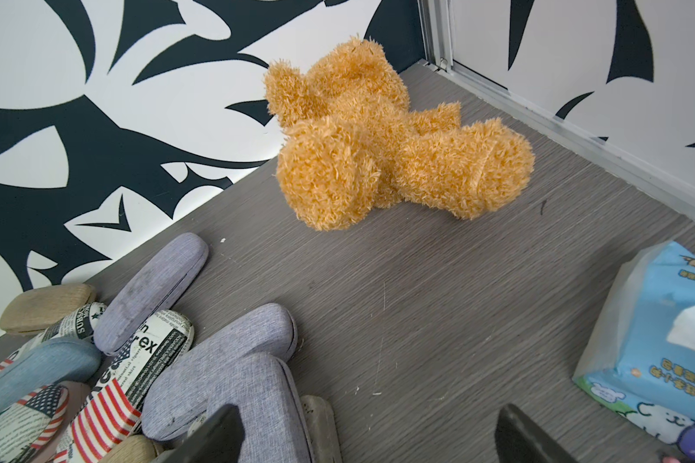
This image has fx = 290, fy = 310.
The image puts the blue-white tissue packet near (693,348) at a depth of 15.1 cm.
The gripper's remaining advance to be level with the orange teddy bear near (378,138) is 23.1 cm.
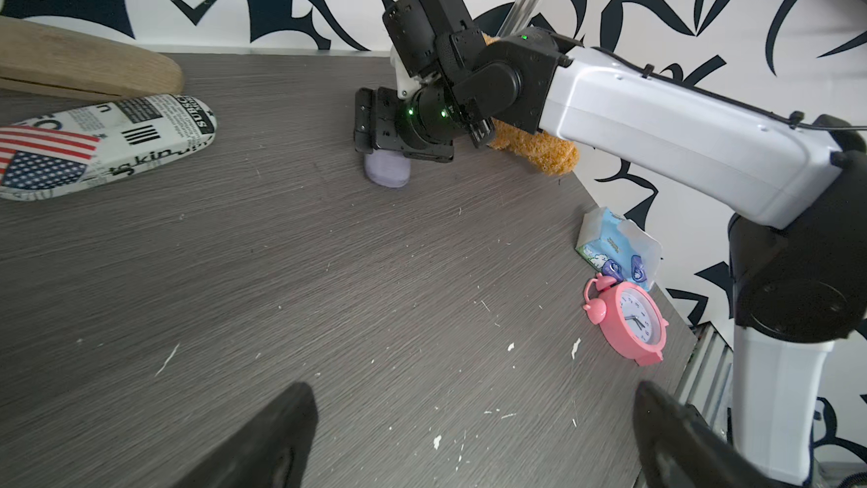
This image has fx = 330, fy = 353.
The image puts the lilac case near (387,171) at a depth of 44.1 cm.
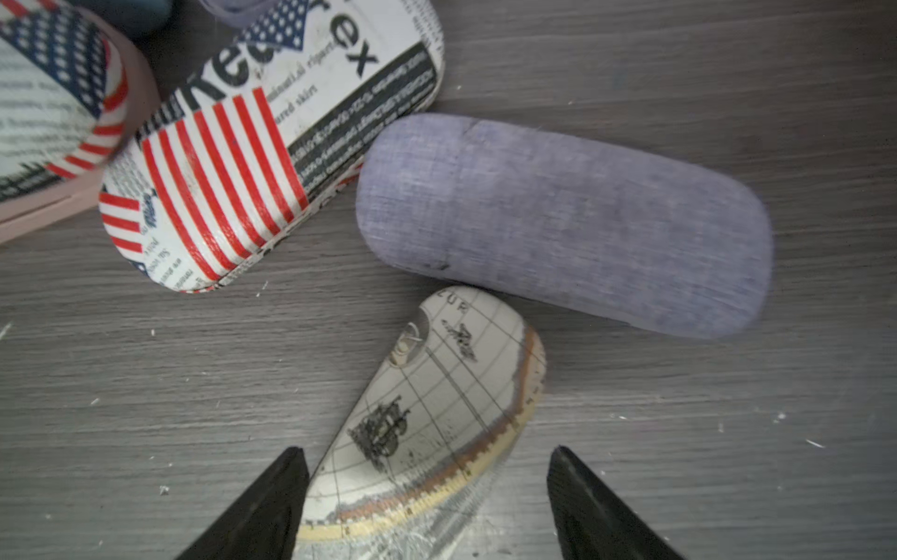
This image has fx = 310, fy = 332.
The image puts the lilac case near (562,224) at a depth of 11.4 cm.
